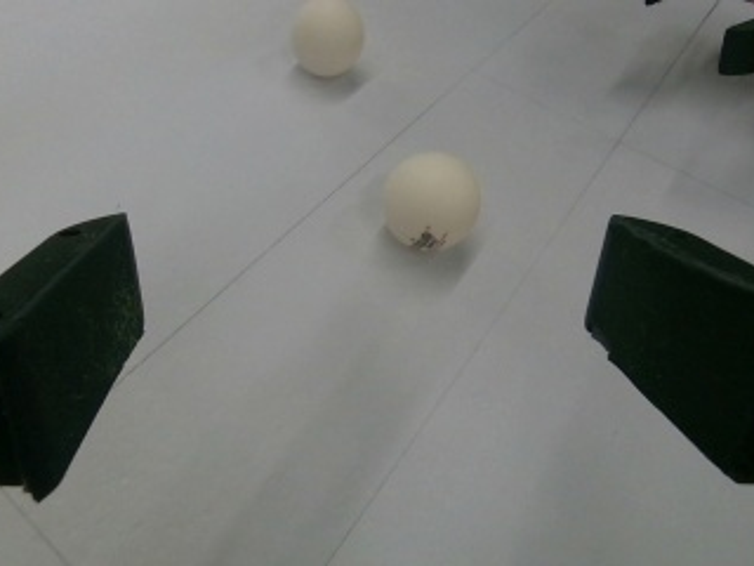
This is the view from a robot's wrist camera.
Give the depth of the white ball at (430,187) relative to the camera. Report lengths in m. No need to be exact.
0.20 metres
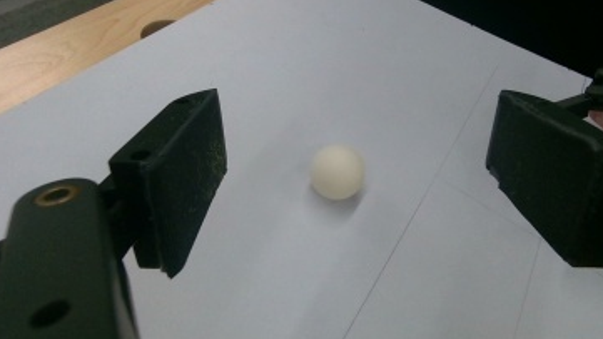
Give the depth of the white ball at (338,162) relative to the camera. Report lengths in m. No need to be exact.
0.25 metres
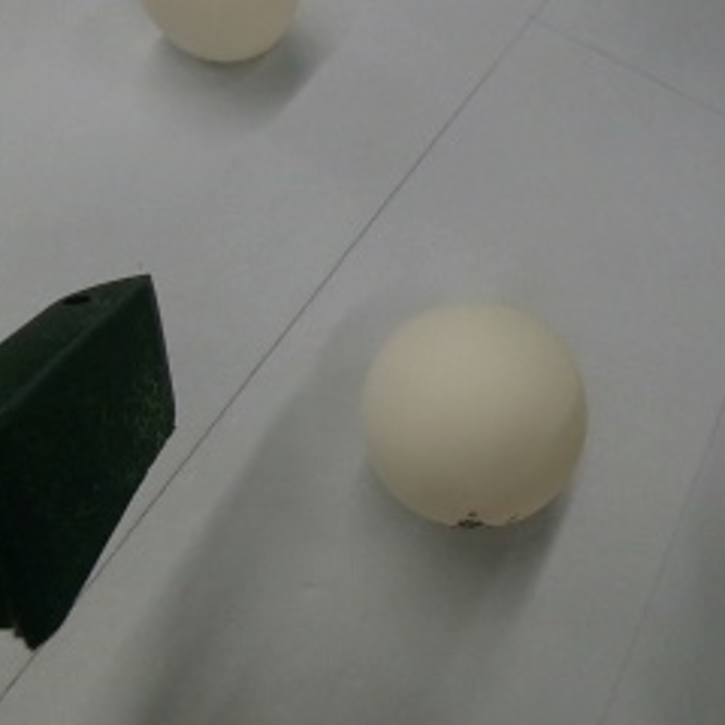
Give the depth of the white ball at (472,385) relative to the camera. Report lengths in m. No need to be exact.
0.10 metres
